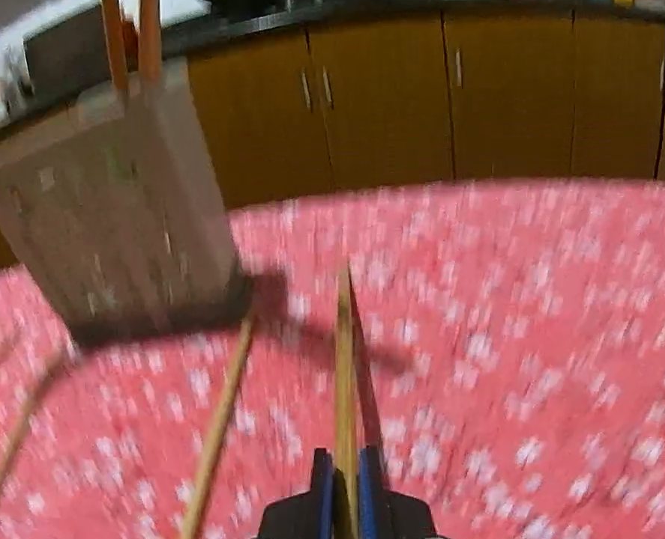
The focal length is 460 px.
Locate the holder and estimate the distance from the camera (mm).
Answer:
(108, 221), 223 mm

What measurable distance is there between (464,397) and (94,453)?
0.19 metres

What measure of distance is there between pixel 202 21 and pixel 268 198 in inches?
32.84

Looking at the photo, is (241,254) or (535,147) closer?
(241,254)

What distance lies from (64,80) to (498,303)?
6.546 feet

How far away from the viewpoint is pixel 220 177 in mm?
1388

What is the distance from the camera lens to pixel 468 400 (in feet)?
0.63

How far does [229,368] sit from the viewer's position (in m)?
0.23

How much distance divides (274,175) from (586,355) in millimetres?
1280

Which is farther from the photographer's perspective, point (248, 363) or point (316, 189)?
point (316, 189)

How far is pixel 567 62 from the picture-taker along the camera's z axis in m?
1.19

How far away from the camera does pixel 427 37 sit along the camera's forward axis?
3.841ft

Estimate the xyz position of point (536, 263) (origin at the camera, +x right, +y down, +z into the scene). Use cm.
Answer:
(12.7, -0.7, 27.0)

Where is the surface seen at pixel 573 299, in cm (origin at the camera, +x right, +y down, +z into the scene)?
(13.7, 1.3, 23.7)

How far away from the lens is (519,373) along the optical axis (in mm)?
199

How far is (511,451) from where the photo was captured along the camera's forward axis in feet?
0.54

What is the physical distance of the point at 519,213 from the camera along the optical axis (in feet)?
1.06

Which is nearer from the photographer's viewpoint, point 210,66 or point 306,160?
point 210,66
